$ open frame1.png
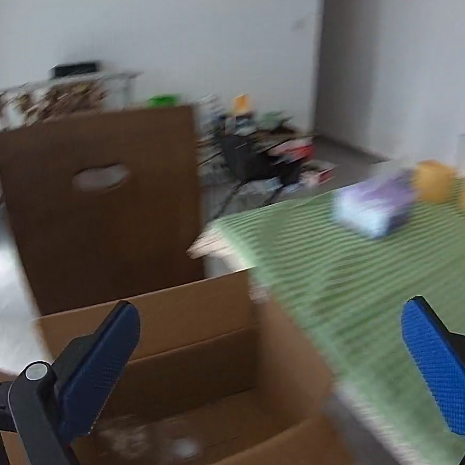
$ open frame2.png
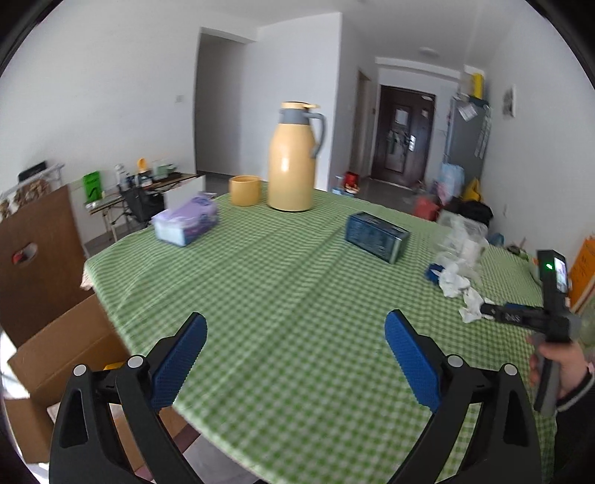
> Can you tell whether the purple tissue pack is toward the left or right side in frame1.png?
Right.
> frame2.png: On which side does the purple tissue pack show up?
Left.
